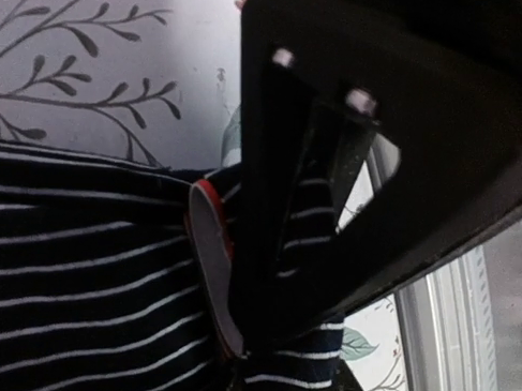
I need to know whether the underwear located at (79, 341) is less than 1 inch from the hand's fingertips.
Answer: Nope.
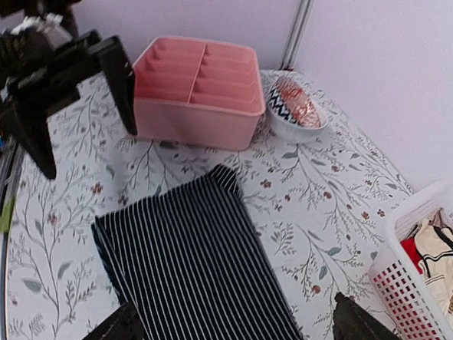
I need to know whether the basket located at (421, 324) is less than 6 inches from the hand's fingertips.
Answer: Nope.
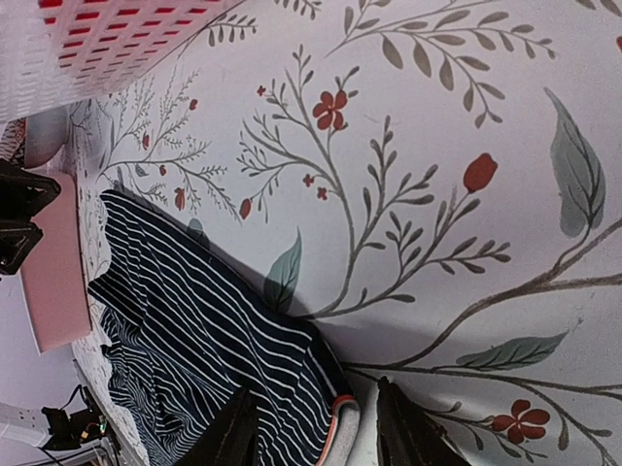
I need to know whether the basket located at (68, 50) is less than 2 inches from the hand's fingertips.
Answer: Nope.
